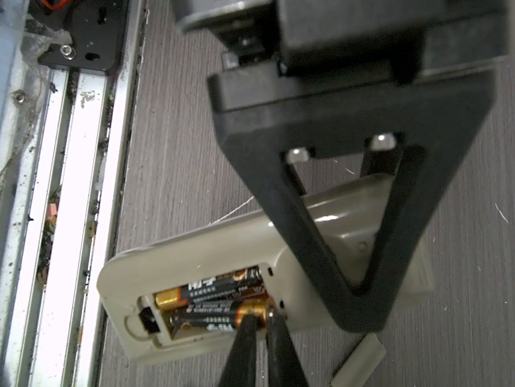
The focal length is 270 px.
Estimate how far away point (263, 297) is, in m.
0.10
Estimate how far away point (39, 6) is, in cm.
21.5
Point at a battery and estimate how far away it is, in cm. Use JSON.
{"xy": [239, 284], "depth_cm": 10.3}
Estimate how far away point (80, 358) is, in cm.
20.8
